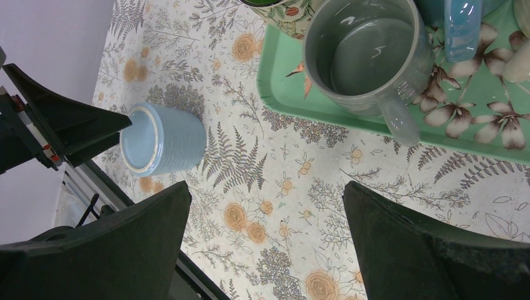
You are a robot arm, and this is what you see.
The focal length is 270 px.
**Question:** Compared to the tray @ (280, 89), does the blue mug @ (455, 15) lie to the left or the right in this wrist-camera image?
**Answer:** right

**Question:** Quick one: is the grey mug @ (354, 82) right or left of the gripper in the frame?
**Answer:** right

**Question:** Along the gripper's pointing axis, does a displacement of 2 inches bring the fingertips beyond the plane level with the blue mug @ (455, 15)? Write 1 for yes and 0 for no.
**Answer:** 0

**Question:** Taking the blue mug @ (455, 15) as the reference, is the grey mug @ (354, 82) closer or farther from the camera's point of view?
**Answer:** farther

